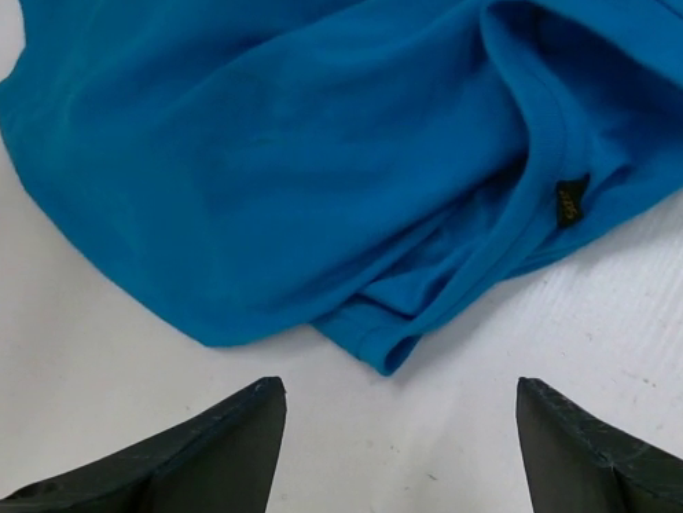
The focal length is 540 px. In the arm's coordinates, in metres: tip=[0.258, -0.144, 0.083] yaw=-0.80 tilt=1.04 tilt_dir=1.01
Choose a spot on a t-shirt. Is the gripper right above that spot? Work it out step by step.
T-shirt: pixel (341, 164)
Where the gripper would land: (472, 388)
Offset right in the picture ≈ -0.039 m
Offset up in the picture ≈ 0.086 m
Picture right, in the arm's axes = (cos(yaw), sin(yaw)) = (cos(-0.80), sin(-0.80)) = (0.697, -0.717)
Picture up, in the arm's axes = (-sin(yaw), cos(yaw)) = (0.717, 0.697)
Move = offset right · picture right + offset up · picture up = -0.039 · (0.697, -0.717) + 0.086 · (0.717, 0.697) = (0.034, 0.088) m
Goal = tip + move = (0.258, -0.144) + (0.034, 0.088) = (0.292, -0.056) m
Distance to move = √(0.034² + 0.088²) = 0.094 m
Lined up (within 0.02 m)? 0.094 ≥ 0.02, so no
